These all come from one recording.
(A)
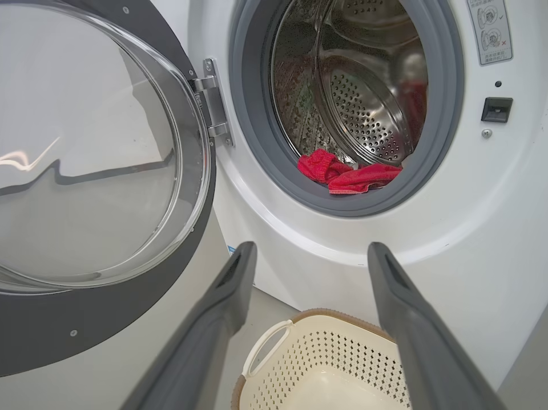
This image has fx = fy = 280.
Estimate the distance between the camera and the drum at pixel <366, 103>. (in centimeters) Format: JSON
{"answer_cm": 63.2}

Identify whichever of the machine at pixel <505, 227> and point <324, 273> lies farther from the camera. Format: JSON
{"answer": "point <324, 273>"}

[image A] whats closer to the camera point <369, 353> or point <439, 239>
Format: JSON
{"answer": "point <439, 239>"}

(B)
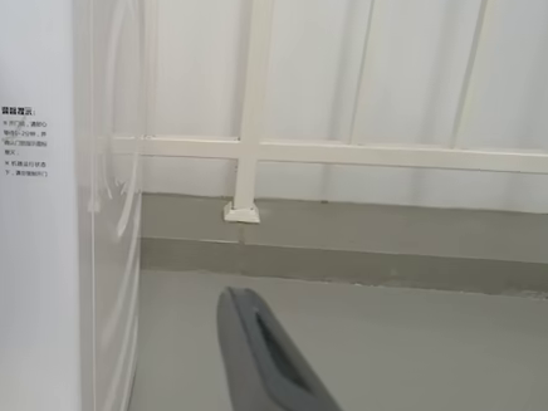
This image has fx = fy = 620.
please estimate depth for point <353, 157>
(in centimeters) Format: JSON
{"answer_cm": 129.3}

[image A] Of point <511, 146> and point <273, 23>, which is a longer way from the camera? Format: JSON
{"answer": "point <273, 23>"}

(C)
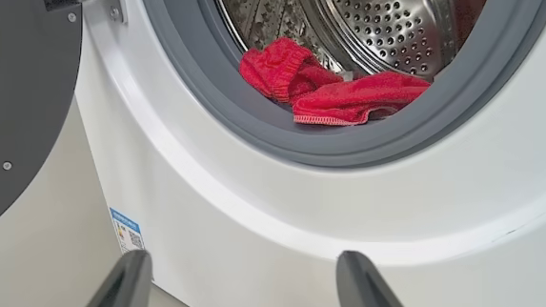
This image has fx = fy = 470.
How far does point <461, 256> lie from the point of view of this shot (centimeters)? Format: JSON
{"answer_cm": 30.9}

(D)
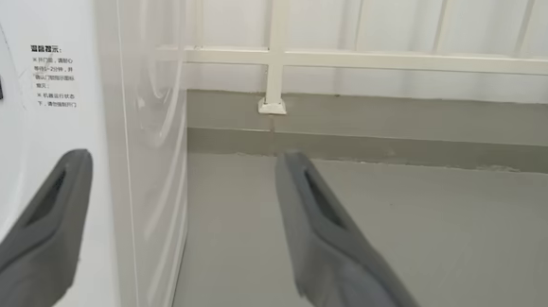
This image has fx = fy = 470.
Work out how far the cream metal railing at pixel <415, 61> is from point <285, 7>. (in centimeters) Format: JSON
{"answer_cm": 35.3}

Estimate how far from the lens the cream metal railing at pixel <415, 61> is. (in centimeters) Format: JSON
{"answer_cm": 121.5}

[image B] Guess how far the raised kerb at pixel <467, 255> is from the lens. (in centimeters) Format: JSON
{"answer_cm": 134.1}

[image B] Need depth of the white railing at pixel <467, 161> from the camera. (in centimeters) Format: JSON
{"answer_cm": 133.5}

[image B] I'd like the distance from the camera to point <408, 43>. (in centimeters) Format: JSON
{"answer_cm": 133.3}

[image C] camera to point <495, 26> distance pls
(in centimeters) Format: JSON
{"answer_cm": 25.8}

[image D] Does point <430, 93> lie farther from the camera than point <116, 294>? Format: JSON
{"answer": true}

